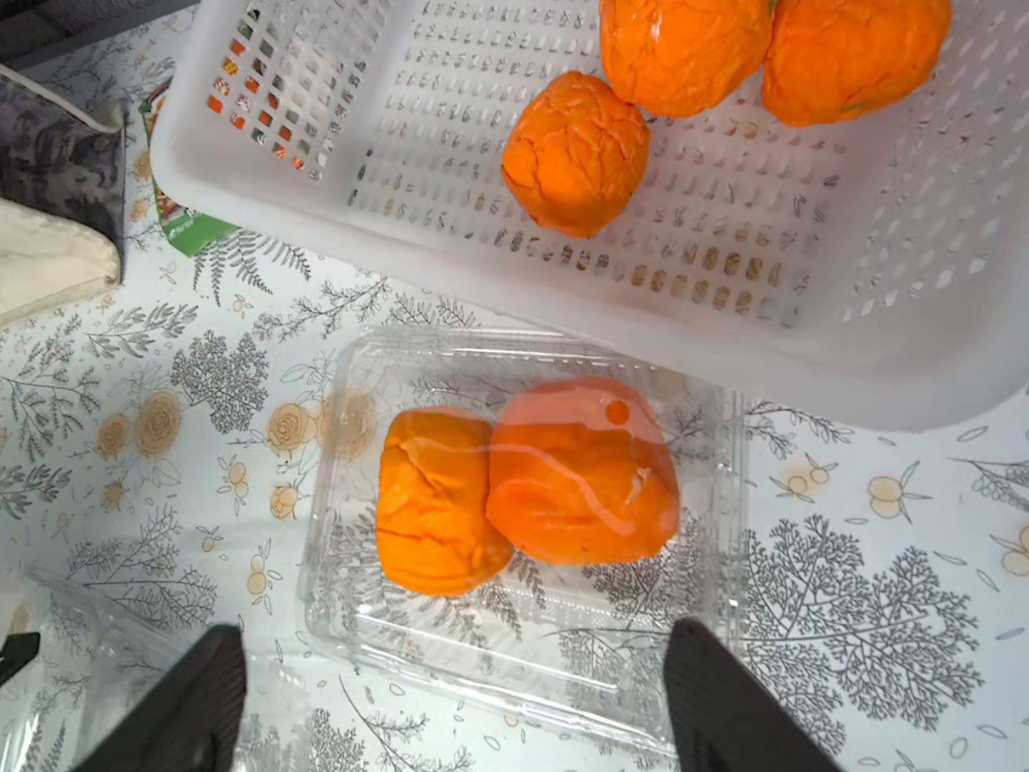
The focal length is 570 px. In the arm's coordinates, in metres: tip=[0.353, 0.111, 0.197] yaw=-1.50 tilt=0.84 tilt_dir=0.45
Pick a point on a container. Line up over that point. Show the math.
Container: at (550, 645)
Spot straight below the gripper: (603, 572)
Gap right in the picture ≈ -0.026 m
Gap up in the picture ≈ -0.030 m
Picture right, in the arm's axes = (cos(yaw), sin(yaw)) = (cos(-1.50), sin(-1.50)) = (0.071, -0.997)
Picture up, in the arm's axes = (-sin(yaw), cos(yaw)) = (0.997, 0.071)
Move = gap right · picture right + gap up · picture up = -0.026 · (0.071, -0.997) + (-0.030) · (0.997, 0.071) = (-0.032, 0.024) m
New position = tip + move = (0.353, 0.111) + (-0.032, 0.024) = (0.321, 0.135) m
Length of the move = √((-0.032)² + 0.024²) = 0.040 m
Already lined up (within 0.02 m)? 0.040 ≥ 0.02, so no
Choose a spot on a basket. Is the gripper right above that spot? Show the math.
Basket: at (844, 269)
Spot straight below the gripper: (603, 572)
Gap right in the picture ≈ 0.111 m
Gap up in the picture ≈ 0.117 m
Picture right, in the arm's axes = (cos(yaw), sin(yaw)) = (cos(-1.50), sin(-1.50)) = (0.071, -0.997)
Picture up, in the arm's axes = (-sin(yaw), cos(yaw)) = (0.997, 0.071)
Move = gap right · picture right + gap up · picture up = 0.111 · (0.071, -0.997) + 0.117 · (0.997, 0.071) = (0.125, -0.102) m
New position = tip + move = (0.353, 0.111) + (0.125, -0.102) = (0.478, 0.009) m
Length of the move = √(0.125² + (-0.102)²) = 0.161 m
Lined up (within 0.02 m)? 0.161 ≥ 0.02, so no
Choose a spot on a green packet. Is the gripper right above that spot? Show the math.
Green packet: at (187, 230)
Spot straight below the gripper: (603, 572)
Gap right in the picture ≈ -0.269 m
Gap up in the picture ≈ 0.201 m
Picture right, in the arm's axes = (cos(yaw), sin(yaw)) = (cos(-1.50), sin(-1.50)) = (0.071, -0.997)
Picture up, in the arm's axes = (-sin(yaw), cos(yaw)) = (0.997, 0.071)
Move = gap right · picture right + gap up · picture up = -0.269 · (0.071, -0.997) + 0.201 · (0.997, 0.071) = (0.181, 0.282) m
New position = tip + move = (0.353, 0.111) + (0.181, 0.282) = (0.534, 0.393) m
Length of the move = √(0.181² + 0.282²) = 0.335 m
Lined up (within 0.02 m)? 0.335 ≥ 0.02, so no
